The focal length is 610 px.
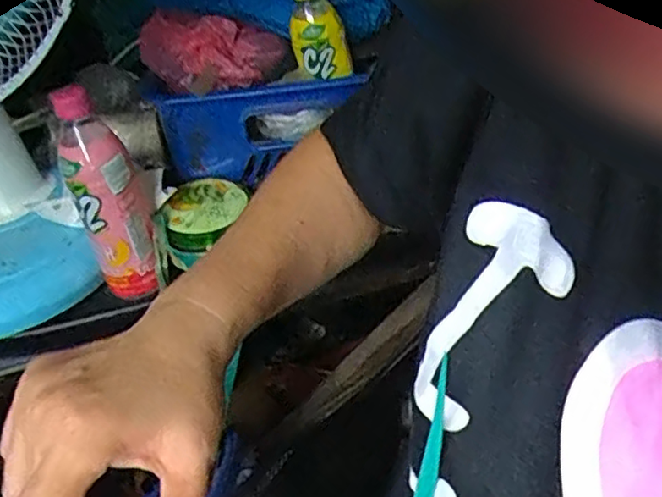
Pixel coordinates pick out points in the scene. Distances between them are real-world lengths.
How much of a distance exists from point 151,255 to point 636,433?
19.95 inches

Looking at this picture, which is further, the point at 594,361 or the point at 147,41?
the point at 147,41

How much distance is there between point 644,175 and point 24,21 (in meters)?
0.481

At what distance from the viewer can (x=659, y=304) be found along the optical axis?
0.166 metres

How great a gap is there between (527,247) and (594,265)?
35 mm

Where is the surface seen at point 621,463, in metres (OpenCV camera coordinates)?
(0.087, 0.064, 0.185)

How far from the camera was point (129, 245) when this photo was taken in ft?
1.947

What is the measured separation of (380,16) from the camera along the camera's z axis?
2.400ft

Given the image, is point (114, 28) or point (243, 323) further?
point (114, 28)

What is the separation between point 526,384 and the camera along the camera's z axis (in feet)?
0.697

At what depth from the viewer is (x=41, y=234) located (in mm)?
644

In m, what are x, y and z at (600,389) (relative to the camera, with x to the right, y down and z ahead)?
(0.082, 0.043, 0.188)

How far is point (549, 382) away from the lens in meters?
0.205

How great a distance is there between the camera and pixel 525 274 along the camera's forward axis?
8.73 inches

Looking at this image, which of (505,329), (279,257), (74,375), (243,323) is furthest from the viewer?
(279,257)

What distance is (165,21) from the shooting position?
67.6 centimetres

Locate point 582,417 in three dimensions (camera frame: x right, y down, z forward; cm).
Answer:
(7.9, 5.3, 19.3)

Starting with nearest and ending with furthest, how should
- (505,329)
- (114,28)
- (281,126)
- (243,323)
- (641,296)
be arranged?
1. (641,296)
2. (505,329)
3. (243,323)
4. (281,126)
5. (114,28)

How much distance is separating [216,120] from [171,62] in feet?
0.263

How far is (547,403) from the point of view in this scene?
0.204 meters

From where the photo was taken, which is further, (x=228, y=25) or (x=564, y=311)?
(x=228, y=25)

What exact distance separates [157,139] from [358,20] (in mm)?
281

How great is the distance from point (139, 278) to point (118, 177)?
0.361 feet
